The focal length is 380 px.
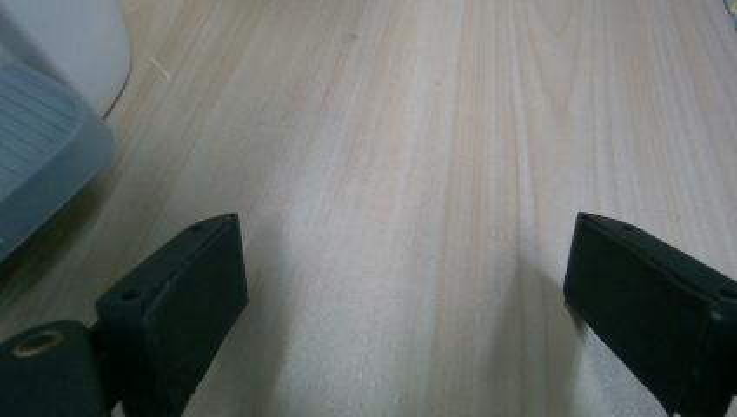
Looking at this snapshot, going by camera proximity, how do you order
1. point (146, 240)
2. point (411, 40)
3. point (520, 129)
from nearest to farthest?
point (146, 240), point (520, 129), point (411, 40)

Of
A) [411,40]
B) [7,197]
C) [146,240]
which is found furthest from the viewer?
[411,40]

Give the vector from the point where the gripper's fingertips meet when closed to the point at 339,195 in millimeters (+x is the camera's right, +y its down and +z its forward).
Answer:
(-18, -12, 2)

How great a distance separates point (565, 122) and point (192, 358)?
0.131 metres

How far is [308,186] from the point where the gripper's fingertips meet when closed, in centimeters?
3.2

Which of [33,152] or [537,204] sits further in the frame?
[537,204]

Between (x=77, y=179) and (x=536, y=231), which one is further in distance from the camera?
(x=536, y=231)

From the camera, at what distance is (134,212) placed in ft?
0.365

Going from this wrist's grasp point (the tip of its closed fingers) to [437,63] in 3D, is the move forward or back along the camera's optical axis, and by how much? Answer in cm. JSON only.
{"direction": "forward", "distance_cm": 3.0}

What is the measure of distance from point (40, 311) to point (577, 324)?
0.140 meters

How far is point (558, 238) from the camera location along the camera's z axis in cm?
10.9

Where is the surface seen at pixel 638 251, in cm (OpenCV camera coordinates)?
(4.9, 0.8, 6.8)

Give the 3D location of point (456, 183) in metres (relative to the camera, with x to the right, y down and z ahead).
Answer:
(0.027, -0.008, 0.118)

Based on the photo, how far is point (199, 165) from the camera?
120mm

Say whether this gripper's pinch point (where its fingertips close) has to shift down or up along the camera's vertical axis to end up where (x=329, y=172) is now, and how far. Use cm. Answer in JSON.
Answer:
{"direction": "up", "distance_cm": 1.9}

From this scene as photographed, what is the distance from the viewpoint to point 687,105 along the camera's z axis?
13.5 centimetres

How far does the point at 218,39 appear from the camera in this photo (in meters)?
0.148

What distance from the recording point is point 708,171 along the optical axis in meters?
0.121

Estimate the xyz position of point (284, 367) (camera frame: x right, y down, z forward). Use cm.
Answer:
(-2.1, 3.9, 9.2)

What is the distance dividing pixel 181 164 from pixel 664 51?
186 mm

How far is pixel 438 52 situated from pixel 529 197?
2.69 inches

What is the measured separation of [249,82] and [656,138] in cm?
14.3

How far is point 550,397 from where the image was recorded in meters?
0.090

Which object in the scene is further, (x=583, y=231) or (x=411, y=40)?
(x=411, y=40)

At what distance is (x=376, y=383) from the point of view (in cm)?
9.1

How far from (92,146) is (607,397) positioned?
13.5cm

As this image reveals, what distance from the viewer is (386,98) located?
5.29 inches
